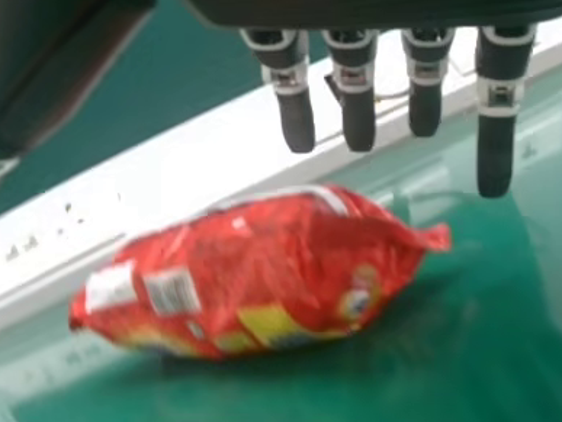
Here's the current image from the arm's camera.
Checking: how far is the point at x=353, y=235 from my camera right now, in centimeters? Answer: 16.8 centimeters
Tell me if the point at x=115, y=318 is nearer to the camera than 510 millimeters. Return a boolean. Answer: True
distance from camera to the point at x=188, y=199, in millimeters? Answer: 462 millimeters
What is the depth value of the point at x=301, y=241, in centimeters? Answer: 16.4 centimeters
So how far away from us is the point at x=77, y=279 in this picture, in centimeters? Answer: 44.7 centimeters
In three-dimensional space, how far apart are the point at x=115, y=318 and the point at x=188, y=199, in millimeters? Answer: 247 millimeters
